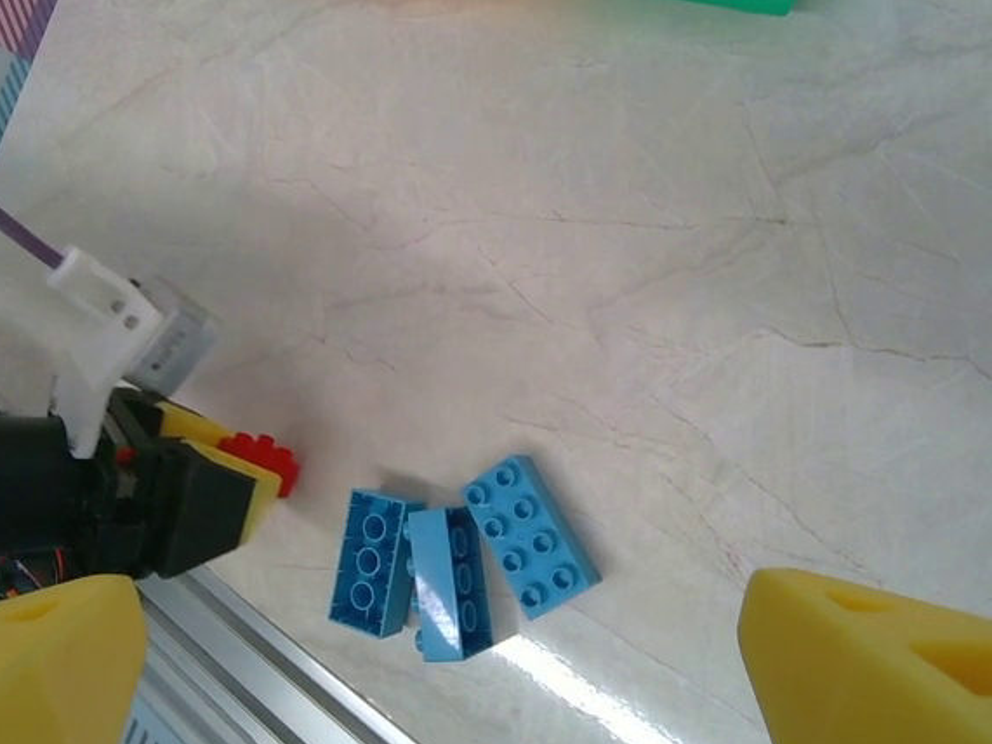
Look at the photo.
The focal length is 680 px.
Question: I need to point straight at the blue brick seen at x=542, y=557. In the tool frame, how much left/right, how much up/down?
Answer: It's 5 centimetres right and 13 centimetres down.

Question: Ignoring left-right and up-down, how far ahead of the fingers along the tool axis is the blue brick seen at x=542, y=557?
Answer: I'd say 15 centimetres.

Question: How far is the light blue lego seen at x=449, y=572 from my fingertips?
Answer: roughly 21 centimetres

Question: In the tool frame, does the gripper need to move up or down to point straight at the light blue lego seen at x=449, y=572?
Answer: It's down.

